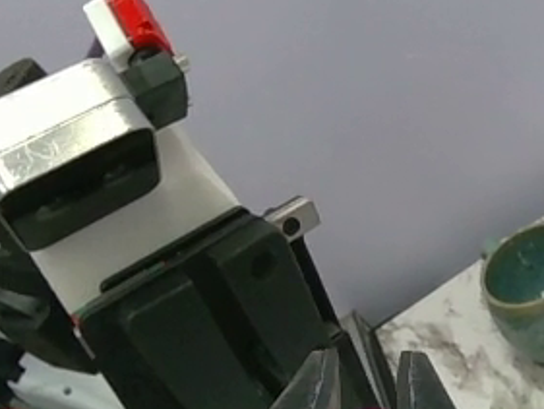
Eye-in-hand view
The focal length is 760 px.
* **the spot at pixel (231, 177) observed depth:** 729 mm.
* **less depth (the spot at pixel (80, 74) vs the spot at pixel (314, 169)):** The spot at pixel (80, 74).
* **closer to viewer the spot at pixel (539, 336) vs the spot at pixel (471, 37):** The spot at pixel (539, 336).
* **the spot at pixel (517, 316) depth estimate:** 569 mm.
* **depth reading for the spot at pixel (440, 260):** 797 mm.
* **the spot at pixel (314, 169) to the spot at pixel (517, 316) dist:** 252 mm.
